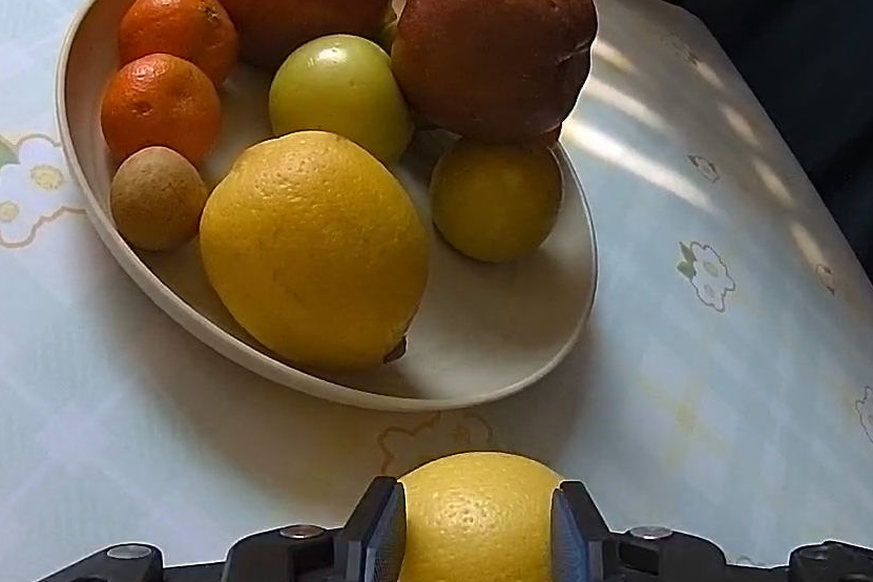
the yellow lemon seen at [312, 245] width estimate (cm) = 6.0
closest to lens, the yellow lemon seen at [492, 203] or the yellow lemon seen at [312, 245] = yellow lemon seen at [312, 245]
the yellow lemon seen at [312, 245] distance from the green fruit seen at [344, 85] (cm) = 6.8
